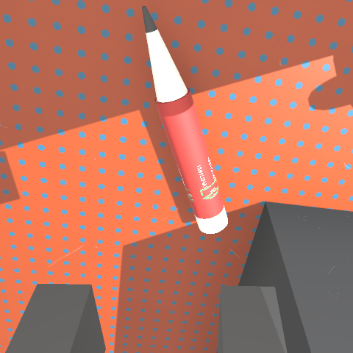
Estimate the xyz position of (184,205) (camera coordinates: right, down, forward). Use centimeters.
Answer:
(0.5, 1.6, 20.7)

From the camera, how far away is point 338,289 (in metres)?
0.157

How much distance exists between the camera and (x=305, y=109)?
0.576 feet

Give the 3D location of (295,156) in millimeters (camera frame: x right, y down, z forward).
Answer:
(60, -10, 189)

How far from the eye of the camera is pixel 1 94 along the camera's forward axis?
0.573 ft

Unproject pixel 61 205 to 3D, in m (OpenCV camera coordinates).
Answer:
(-0.060, 0.015, 0.208)

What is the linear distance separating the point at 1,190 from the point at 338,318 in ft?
0.553

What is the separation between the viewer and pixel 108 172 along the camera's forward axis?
0.196 metres

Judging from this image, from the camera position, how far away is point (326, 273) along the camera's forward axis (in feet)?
0.538

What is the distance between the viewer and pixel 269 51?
162 mm

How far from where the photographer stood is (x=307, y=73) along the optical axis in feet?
0.546

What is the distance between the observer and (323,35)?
0.157 metres

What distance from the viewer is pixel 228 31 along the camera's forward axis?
0.517 ft
